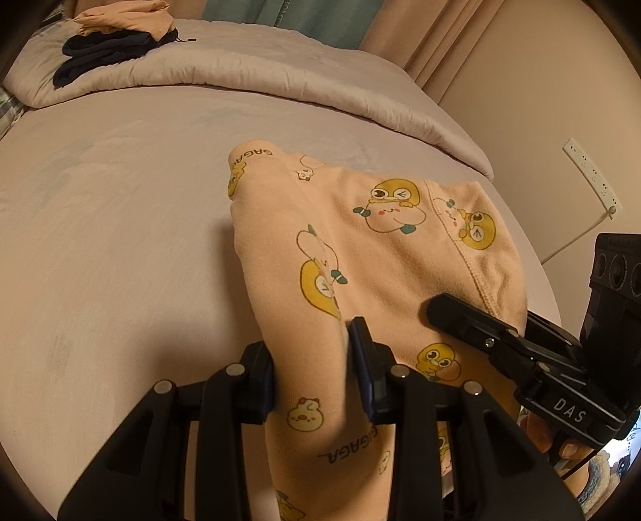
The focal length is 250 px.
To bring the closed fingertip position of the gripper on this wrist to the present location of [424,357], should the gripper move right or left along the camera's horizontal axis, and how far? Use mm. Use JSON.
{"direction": "right", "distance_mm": 54}

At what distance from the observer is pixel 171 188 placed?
21.7 cm

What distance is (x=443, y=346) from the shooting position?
0.11 m

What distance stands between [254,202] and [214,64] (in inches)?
18.09

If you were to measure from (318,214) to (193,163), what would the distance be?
0.674 ft

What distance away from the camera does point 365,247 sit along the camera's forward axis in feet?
0.44

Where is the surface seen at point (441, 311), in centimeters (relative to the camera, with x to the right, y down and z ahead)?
(5.5, 2.2, 10.5)

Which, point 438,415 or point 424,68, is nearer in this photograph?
point 438,415

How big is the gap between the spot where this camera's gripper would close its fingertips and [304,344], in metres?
0.05

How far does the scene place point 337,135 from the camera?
1.378ft

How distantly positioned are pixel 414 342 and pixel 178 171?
0.915 ft

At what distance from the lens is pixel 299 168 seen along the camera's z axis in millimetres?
150

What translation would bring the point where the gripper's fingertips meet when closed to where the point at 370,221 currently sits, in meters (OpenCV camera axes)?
(0.027, -0.059, 0.006)

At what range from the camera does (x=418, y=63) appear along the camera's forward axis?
3.530 ft

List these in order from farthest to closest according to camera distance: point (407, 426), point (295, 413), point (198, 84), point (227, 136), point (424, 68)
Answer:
point (424, 68) → point (198, 84) → point (227, 136) → point (295, 413) → point (407, 426)

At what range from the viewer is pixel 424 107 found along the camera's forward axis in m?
0.68

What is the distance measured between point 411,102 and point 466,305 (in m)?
0.77

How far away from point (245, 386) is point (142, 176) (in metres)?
0.27

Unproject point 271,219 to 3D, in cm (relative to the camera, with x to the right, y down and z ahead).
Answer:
(-2.2, -1.9, 10.6)

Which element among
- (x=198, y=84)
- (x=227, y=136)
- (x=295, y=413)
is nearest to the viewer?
(x=295, y=413)

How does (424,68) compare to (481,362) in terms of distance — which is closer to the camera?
(481,362)

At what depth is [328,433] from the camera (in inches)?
2.89

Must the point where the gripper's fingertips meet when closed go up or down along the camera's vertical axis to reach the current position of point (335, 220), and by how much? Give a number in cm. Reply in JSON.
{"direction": "up", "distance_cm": 5.9}

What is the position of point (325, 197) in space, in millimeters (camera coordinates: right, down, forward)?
(2, -39, 145)

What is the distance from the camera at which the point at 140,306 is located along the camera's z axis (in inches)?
5.87

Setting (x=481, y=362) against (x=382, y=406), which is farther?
(x=481, y=362)

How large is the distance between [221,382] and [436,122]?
31.66 inches
